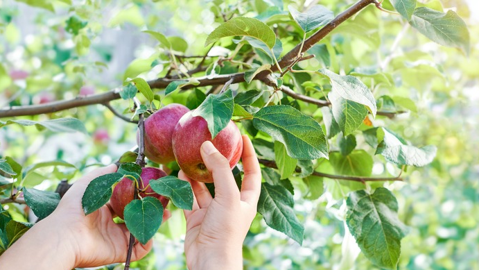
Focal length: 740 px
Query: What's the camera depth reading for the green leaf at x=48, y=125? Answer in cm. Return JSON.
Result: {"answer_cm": 80.3}
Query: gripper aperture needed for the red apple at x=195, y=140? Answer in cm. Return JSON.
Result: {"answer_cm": 6.8}
